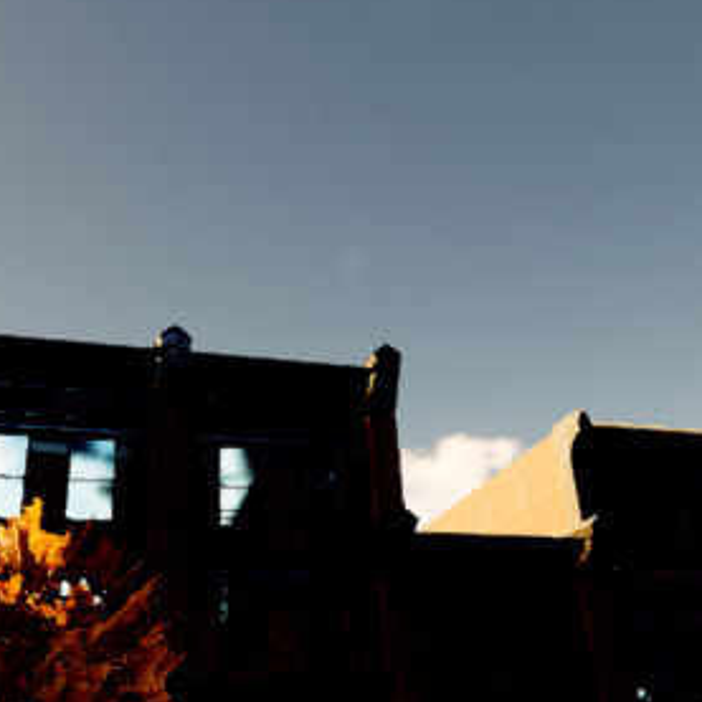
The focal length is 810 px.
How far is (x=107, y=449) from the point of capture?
1721 cm

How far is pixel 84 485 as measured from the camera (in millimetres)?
16677

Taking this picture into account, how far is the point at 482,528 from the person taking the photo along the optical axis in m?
25.3

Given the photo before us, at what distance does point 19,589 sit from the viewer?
11.0 meters

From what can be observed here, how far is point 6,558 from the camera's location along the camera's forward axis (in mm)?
10381

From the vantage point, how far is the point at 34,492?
16.1 m

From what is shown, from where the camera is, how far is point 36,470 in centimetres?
1640

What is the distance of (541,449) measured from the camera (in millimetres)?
22659

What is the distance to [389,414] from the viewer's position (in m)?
19.4
